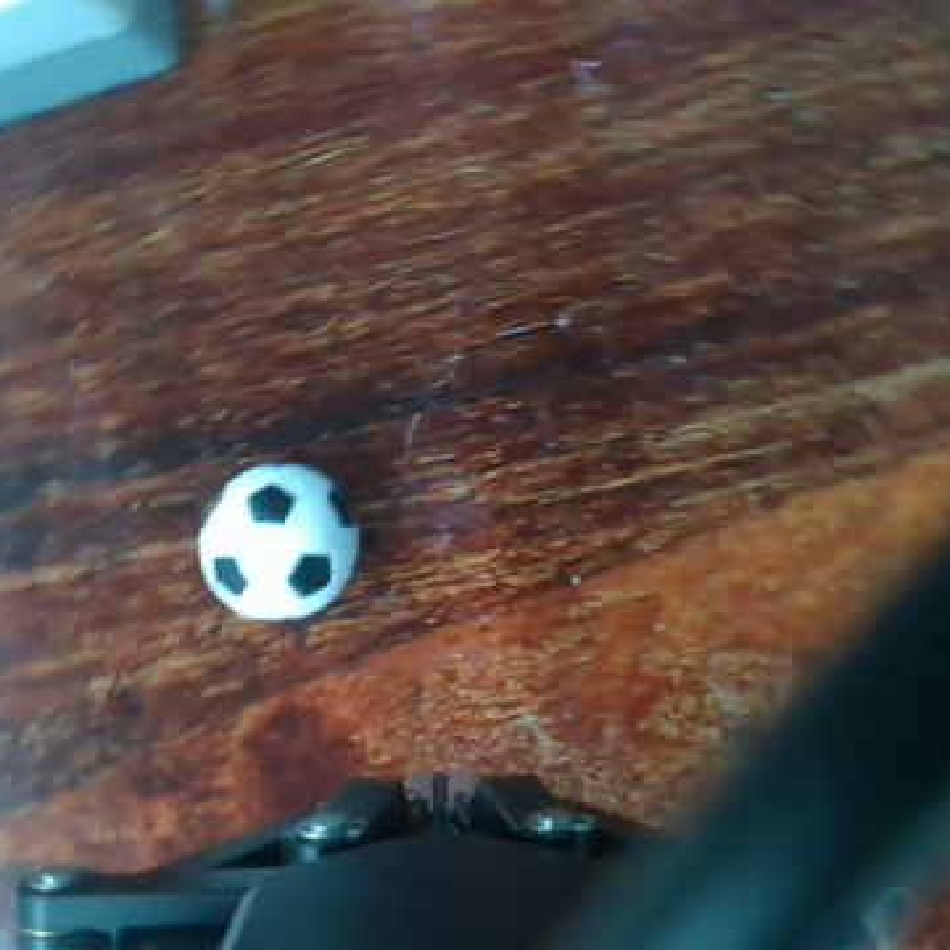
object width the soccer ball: 0.04 meters.
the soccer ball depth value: 0.26 meters.
